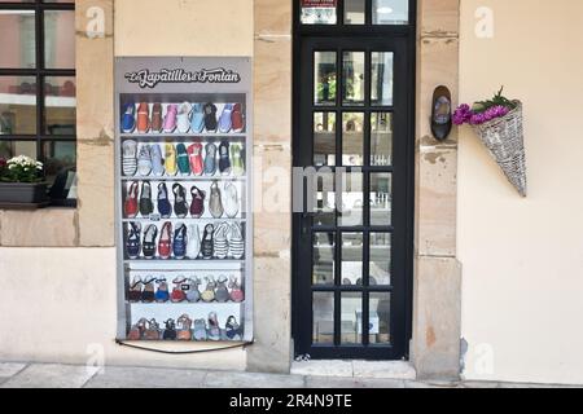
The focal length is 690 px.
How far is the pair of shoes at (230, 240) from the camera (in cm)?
549.2
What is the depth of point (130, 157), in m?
5.465
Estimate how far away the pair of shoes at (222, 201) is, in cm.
548.4
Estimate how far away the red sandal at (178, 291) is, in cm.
554.3
